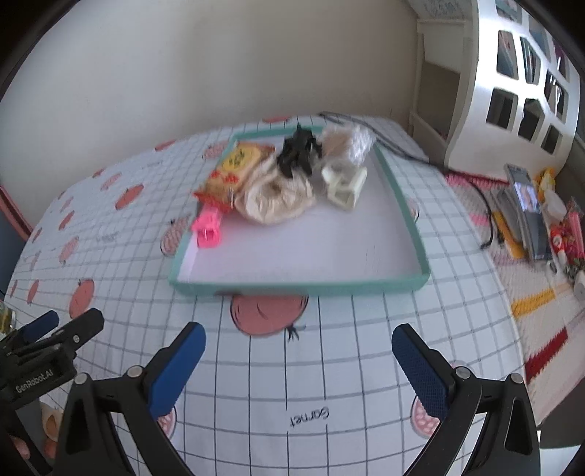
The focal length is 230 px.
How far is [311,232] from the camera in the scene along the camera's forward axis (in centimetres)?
23.9

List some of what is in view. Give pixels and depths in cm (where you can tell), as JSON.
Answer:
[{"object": "black cable", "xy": [419, 160]}, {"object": "shallow green tray", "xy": [300, 287], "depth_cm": 17.9}, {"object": "pink toy", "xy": [208, 226], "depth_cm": 21.9}]

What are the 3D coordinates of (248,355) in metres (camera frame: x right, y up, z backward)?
(-0.039, -0.080, -0.170)

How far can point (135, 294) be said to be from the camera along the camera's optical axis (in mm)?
214

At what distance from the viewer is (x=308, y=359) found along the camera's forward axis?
6.48 inches

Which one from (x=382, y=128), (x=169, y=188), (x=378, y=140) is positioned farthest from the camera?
(x=382, y=128)

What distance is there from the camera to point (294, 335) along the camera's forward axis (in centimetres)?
17.7

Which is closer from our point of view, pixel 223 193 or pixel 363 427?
pixel 363 427

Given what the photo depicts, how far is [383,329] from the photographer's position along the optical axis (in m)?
0.172

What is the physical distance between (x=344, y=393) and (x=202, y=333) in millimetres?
115

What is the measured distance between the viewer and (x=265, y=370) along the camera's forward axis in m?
0.162

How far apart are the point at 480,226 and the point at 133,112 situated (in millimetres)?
844

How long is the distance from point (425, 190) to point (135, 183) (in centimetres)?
53.1

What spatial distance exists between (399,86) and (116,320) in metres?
0.740

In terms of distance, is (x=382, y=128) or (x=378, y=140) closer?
(x=378, y=140)

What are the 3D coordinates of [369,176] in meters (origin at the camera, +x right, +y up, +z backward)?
(0.103, 0.114, -0.290)

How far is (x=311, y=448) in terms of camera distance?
0.122m

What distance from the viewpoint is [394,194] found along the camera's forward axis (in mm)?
264
